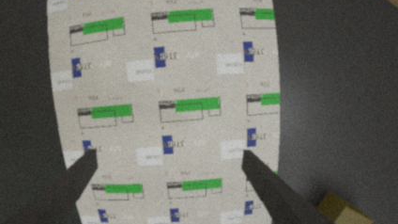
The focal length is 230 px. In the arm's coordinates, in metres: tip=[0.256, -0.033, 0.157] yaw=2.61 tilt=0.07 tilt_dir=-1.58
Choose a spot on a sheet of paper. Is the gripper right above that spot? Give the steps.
Sheet of paper: pixel (167, 92)
Where the gripper would land: (172, 130)
Error right in the picture ≈ -0.005 m
Error up in the picture ≈ 0.033 m
Picture right, in the arm's axes = (cos(yaw), sin(yaw)) = (cos(2.61), sin(2.61)) = (-0.862, 0.507)
Picture up, in the arm's axes = (-sin(yaw), cos(yaw)) = (-0.507, -0.862)
Move = error right * picture right + error up * picture up = -0.005 * (-0.862, 0.507) + 0.033 * (-0.507, -0.862) = (-0.012, -0.031) m
Goal = tip + move = (0.256, -0.033) + (-0.012, -0.031) = (0.244, -0.064) m
Distance to move = sqrt((-0.012)^2 + (-0.031)^2) = 0.033 m
Lined up (within 0.02 m)? 0.033 >= 0.02, so no
